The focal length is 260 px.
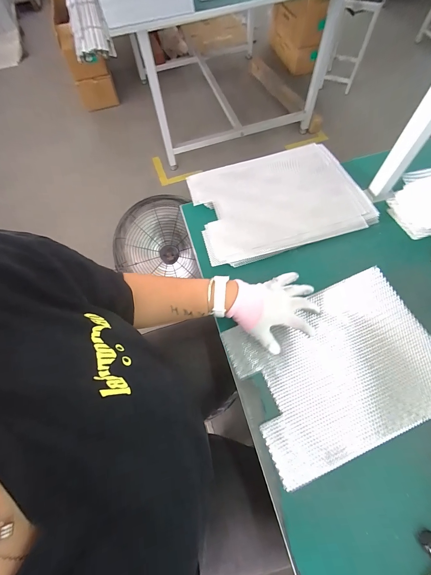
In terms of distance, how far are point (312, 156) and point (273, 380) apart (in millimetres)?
518

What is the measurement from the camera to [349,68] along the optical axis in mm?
1795

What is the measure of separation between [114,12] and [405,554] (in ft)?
5.297

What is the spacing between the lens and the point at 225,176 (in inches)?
24.52

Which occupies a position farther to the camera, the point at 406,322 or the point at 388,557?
the point at 406,322

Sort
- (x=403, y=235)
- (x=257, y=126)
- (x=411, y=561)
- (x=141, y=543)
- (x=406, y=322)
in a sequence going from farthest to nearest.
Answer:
(x=257, y=126) > (x=403, y=235) > (x=406, y=322) > (x=411, y=561) > (x=141, y=543)

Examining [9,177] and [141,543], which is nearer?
[141,543]

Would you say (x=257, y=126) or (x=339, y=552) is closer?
(x=339, y=552)

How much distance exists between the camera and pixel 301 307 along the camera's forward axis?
1.490ft

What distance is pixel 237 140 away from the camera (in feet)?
5.414

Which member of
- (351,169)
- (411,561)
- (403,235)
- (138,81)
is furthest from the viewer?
(138,81)

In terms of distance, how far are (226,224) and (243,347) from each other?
26.3 centimetres

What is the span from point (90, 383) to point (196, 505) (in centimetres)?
17.2

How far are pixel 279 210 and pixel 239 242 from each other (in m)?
0.120

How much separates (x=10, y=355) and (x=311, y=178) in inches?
24.58

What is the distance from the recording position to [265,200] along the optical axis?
58.0 centimetres

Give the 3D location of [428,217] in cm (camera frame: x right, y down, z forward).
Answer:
(42.8, -14.0, 52.7)

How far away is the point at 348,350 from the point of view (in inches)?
18.03

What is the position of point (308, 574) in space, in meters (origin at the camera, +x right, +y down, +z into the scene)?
(0.122, 0.377, 0.345)

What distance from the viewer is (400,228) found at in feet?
1.806

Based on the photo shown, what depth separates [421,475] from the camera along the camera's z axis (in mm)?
393

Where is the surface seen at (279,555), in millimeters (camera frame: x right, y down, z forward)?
(115, 483, 474)

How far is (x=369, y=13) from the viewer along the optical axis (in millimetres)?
1457
